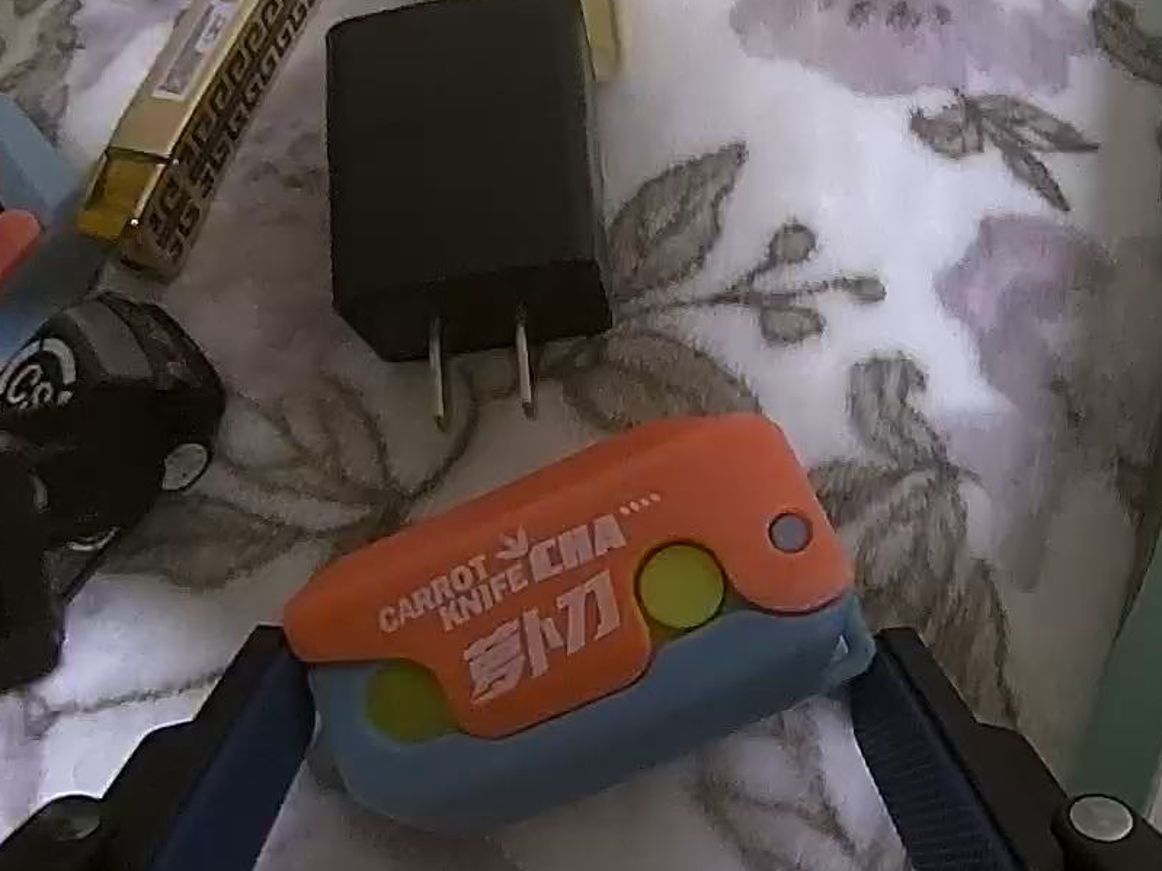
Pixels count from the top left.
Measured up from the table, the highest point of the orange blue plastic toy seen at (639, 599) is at 26 millimetres.
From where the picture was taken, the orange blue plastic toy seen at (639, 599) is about 103 millimetres away.
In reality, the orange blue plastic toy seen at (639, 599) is 38 millimetres wide.
